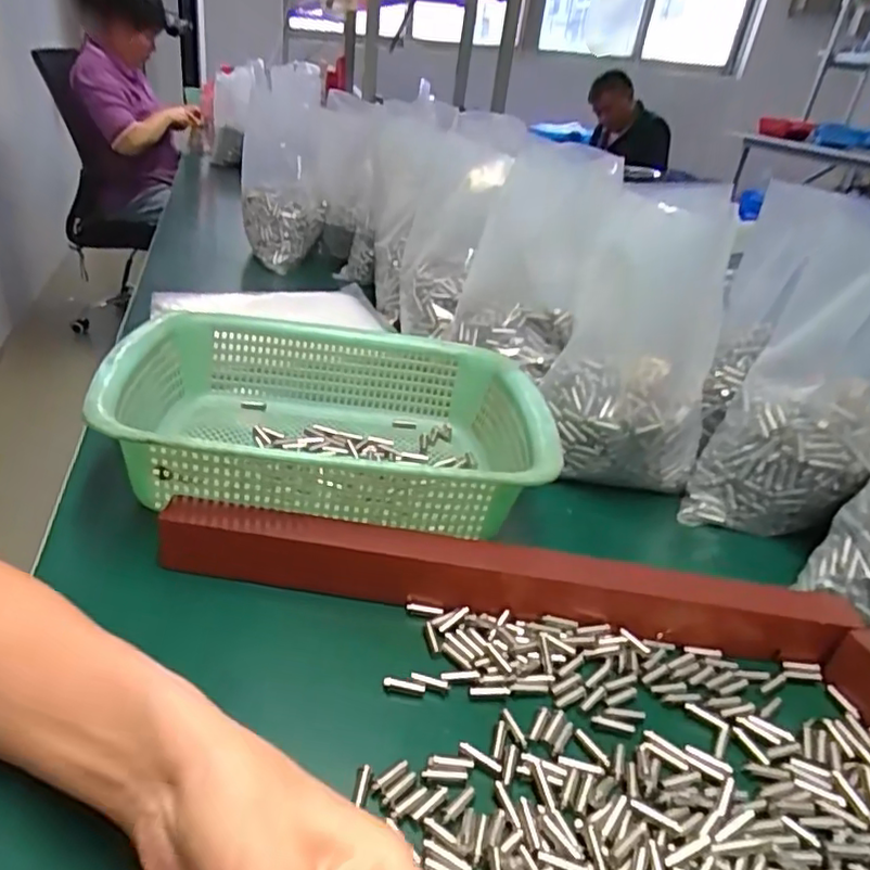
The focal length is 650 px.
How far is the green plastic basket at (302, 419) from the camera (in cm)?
48.2
